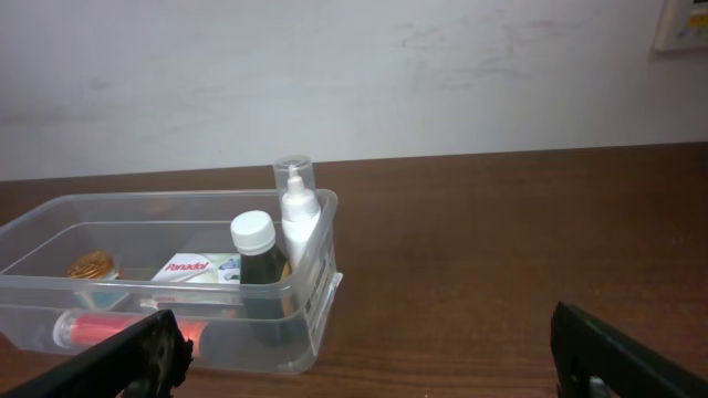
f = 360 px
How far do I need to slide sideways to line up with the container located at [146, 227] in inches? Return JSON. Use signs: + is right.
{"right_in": -9.2}
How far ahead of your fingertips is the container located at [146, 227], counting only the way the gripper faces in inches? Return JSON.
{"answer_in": 11.1}
